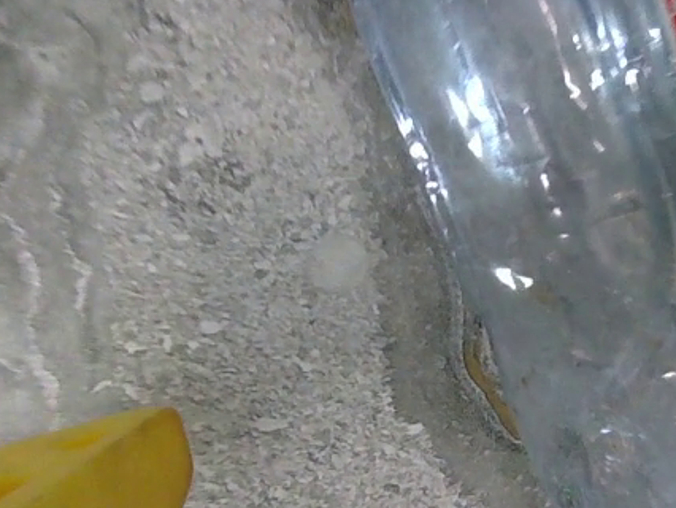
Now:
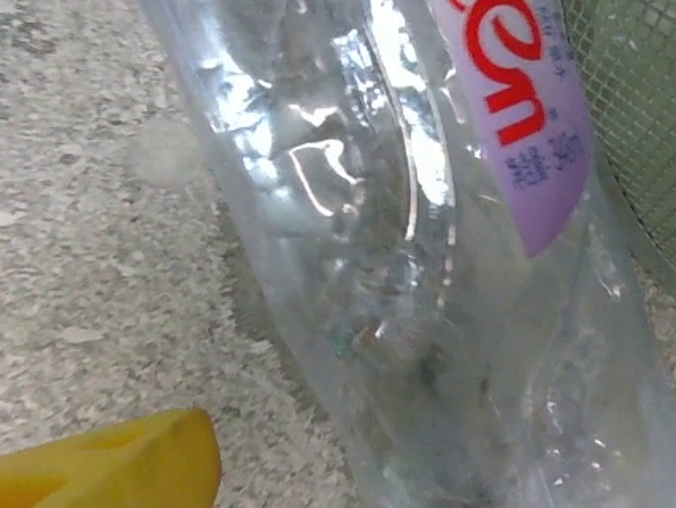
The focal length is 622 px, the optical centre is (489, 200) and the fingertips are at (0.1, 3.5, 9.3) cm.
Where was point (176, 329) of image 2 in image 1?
[346, 416]
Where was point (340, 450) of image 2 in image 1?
out of view
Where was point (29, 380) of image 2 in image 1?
[231, 464]
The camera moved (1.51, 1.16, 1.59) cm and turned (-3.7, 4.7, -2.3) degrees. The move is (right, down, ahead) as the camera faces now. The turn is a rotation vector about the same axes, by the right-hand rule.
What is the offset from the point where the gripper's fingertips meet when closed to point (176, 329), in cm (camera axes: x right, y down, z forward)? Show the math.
In image 1: (346, 416)
Lens distortion: small
With the camera's turn undone = (346, 416) rotated by (3.7, -4.7, 2.3) degrees = (287, 369)
Shift in x = 287 − 176 = 111 px
Pixels from centre = 287 − 489 = -202 px
Depth = (focal length × move right − pixels from centre × move ahead) ÷ shift = (622 × 1.51 − (-202) × 1.59) ÷ 111 = (939.22 − (-321.18)) ÷ 111 = 1260.4 ÷ 111 = 11.4 cm
Right of the camera = (x − centre x) × depth ÷ focal length = (176 − 489) × 11.4 ÷ 622 = -5.7 cm
Down from the camera = (y − centre y) × depth ÷ focal length = (329 − 200) × 11.4 ÷ 622 = 2.4 cm
From the fingertips = (right, down, depth) − fingertips = (-5.7, 2.4, 11.4) − (0.1, 3.5, 9.3) = (-5.8, -1.1, 2.1) cm
Between the fingers? no
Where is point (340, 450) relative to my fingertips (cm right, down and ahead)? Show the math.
In image 1: out of view, so can't triangulate
Depth by eye ≈ 12.5 cm
Right of the camera = (x − centre x) × depth ÷ focal length = (340 − 489) × 12.5 ÷ 622 = -3.0 cm
Down from the camera = (y − centre y) × depth ÷ focal length = (450 − 200) × 12.5 ÷ 622 = 5.0 cm
From the fingertips = (right, down, depth) − fingertips = (-3.0, 5.0, 12.5) − (0.1, 3.5, 9.3) = (-3.1, 1.5, 3.2) cm
Between the fingers? no
